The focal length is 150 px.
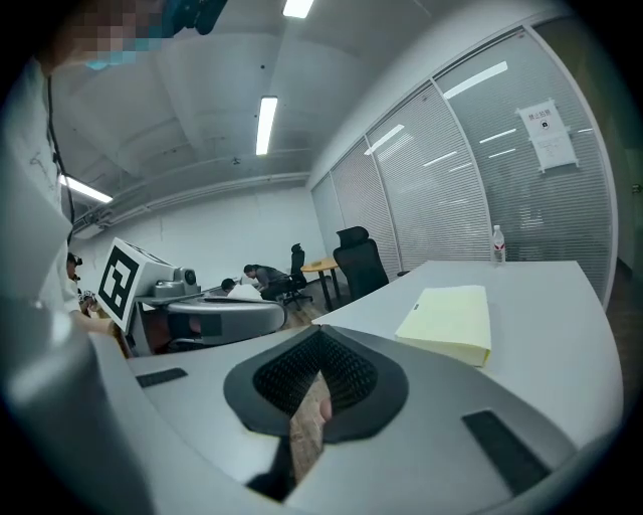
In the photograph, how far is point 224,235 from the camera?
3042mm

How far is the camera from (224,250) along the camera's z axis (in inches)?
119.56

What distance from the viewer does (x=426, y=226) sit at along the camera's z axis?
4.700ft

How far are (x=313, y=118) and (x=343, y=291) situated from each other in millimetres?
3390

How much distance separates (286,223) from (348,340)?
370.7 centimetres

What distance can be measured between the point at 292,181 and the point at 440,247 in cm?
357.0

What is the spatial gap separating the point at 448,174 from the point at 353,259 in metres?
1.195

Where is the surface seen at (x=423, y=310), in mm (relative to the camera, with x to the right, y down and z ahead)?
(326, 185, 429)

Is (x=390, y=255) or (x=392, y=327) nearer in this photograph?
(x=392, y=327)

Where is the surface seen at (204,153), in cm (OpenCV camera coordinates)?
(-250.9, -211.6, 236.1)

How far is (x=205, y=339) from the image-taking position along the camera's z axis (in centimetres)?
9.4

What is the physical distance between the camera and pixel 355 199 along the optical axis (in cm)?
236.9

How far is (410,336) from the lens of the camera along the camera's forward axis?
34.5 cm

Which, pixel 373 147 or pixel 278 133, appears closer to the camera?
pixel 373 147

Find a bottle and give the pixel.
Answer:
(497, 244)

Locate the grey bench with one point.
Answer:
(548, 307)

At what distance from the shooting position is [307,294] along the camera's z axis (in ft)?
10.664

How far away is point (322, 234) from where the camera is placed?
3.878 meters

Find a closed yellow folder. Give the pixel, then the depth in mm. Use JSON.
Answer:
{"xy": [449, 319], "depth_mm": 340}
